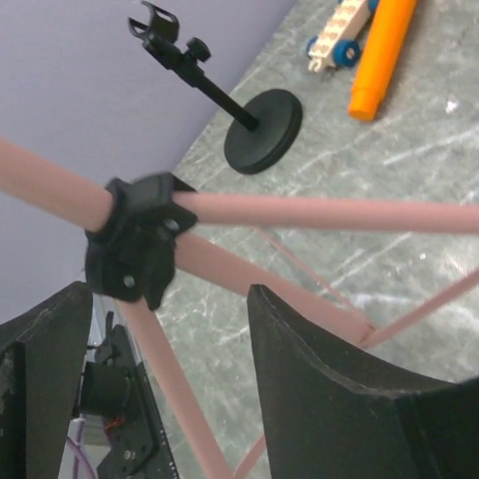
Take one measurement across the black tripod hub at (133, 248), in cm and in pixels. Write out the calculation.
Physical span: about 5.8 cm
Edge pixels: (114, 298), (163, 172)
Apparent span = sqrt((163 - 114)^2 + (298 - 172)^2) = 135 px
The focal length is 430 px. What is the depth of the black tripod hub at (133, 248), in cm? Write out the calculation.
Depth = focal length * physical span / apparent span = 430 * 5.8 / 135 = 18.5 cm
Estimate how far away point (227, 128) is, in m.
0.619
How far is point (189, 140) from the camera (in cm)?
71.3
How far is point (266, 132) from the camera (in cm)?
51.8
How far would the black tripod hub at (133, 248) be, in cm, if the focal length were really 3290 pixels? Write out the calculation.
Depth = focal length * physical span / apparent span = 3290 * 5.8 / 135 = 141.3 cm
